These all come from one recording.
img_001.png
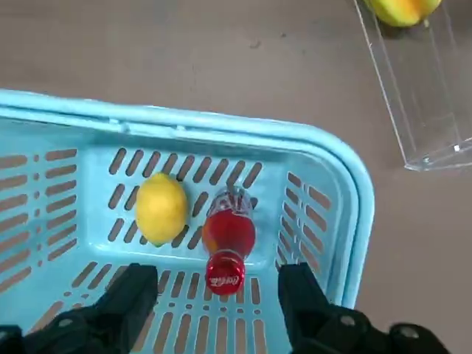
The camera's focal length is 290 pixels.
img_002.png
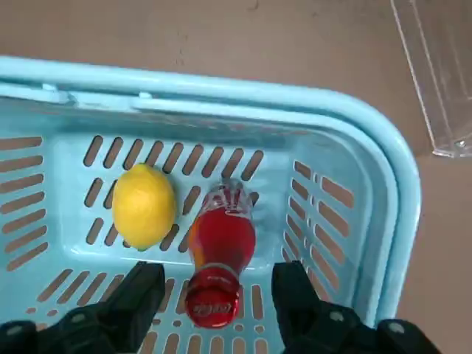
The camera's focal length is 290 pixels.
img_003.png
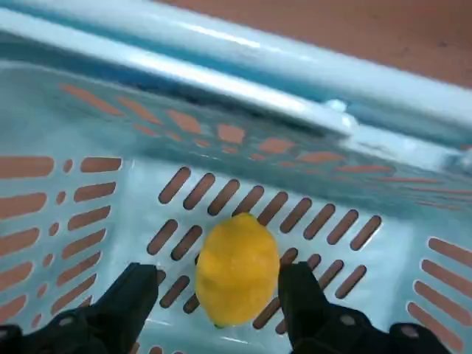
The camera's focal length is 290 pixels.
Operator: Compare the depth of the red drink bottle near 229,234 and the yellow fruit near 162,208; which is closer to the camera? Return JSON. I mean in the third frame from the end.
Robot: {"answer": "red drink bottle"}
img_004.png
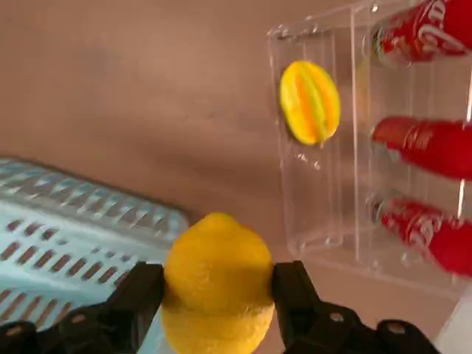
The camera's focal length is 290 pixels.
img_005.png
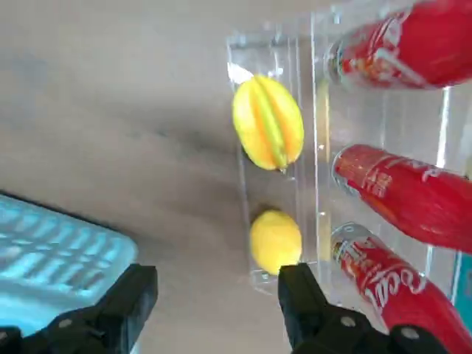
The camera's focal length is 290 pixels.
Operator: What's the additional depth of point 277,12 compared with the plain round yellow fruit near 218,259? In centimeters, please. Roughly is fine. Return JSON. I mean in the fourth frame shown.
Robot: {"answer_cm": 23}
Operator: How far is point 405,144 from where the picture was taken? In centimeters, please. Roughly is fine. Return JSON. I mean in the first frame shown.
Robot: {"answer_cm": 37}
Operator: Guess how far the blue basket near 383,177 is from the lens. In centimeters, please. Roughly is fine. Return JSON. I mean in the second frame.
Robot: {"answer_cm": 14}
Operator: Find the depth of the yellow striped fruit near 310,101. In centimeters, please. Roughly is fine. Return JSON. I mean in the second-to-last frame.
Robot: {"answer_cm": 34}
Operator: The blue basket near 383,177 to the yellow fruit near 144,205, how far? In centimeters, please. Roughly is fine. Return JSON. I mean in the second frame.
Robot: {"answer_cm": 20}
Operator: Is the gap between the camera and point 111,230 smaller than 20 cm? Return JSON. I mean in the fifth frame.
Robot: {"answer": false}
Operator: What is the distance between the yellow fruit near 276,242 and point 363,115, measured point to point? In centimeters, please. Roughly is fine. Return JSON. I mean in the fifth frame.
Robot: {"answer_cm": 19}
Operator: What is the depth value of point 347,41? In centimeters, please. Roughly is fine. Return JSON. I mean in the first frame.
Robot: {"answer_cm": 34}
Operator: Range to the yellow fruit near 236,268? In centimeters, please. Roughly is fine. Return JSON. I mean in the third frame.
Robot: {"answer_cm": 20}
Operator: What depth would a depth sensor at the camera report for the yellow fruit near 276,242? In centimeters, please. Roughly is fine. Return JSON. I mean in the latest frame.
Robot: {"answer_cm": 34}
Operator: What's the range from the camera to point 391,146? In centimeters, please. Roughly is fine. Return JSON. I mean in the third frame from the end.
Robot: {"answer_cm": 8}
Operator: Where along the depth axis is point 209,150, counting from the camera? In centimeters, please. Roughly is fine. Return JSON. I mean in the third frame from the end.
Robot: {"answer_cm": 21}
